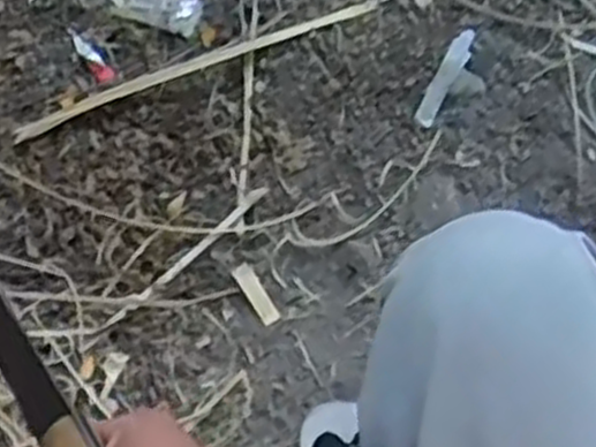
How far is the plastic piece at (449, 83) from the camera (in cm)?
108.4
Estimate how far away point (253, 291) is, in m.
0.943
